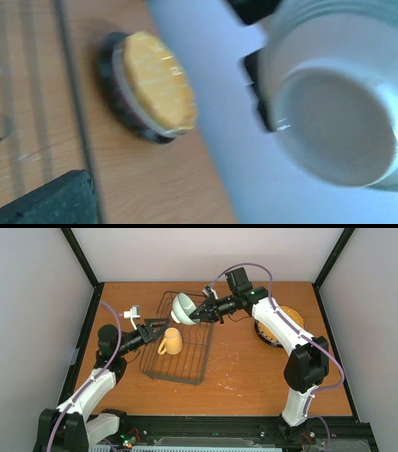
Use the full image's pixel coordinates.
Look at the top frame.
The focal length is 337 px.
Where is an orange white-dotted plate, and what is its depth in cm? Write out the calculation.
Position in the image: (155, 80)
Opposite edges: (114, 32), (174, 138)
Span in pixels = sqrt((174 - 114)^2 + (138 - 32)^2) = 122 px
Real span ≈ 21.4 cm
Depth = focal length * real span / span in pixels = 337 * 21.4 / 122 = 59.1 cm
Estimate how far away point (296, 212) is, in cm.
80.4
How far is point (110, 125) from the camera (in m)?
0.515
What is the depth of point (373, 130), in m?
0.110
